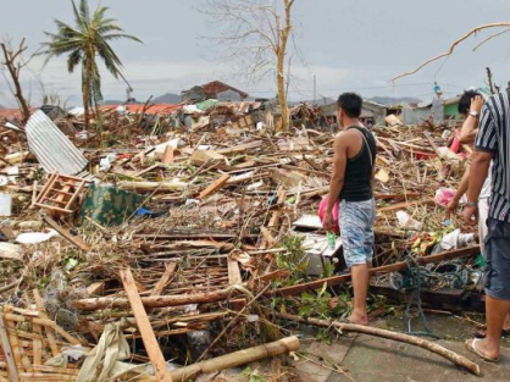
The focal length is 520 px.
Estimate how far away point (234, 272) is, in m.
4.28
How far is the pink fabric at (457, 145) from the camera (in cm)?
505.9
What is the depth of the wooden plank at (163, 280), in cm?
425.8
